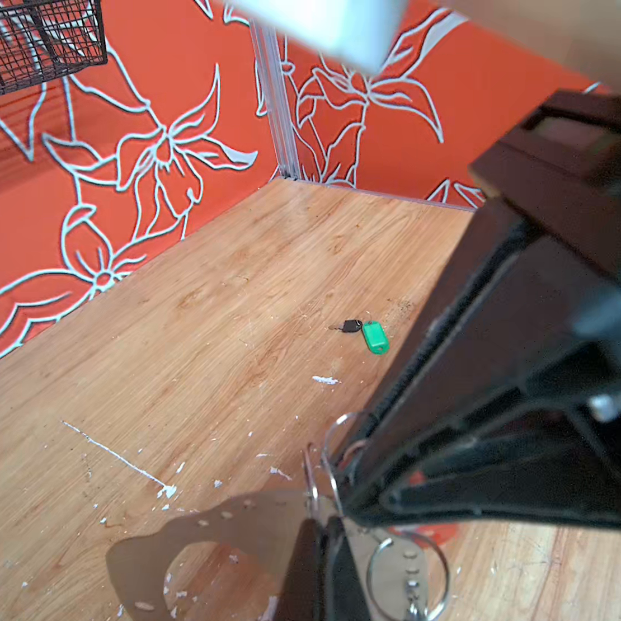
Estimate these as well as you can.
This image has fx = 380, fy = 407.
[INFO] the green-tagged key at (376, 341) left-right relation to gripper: Right.
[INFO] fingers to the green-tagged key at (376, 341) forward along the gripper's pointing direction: 31 centimetres.
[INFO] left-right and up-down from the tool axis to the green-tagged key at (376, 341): Right by 7 centimetres and down by 12 centimetres.
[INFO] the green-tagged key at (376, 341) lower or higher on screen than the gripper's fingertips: Higher.
